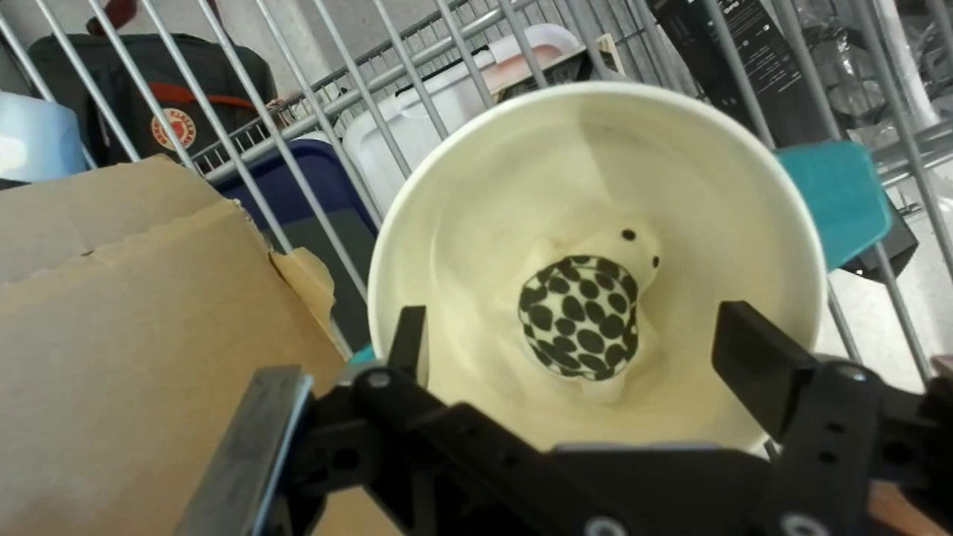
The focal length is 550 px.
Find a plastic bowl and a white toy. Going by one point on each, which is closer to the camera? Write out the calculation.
Plastic bowl: at (483, 187), depth ≈ 18.1 cm
White toy: at (581, 320), depth ≈ 20.3 cm
Depths: 18.1 < 20.3
Closer: plastic bowl
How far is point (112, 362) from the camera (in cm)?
16.7
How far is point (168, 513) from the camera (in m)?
0.164
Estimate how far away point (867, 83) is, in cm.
62.4
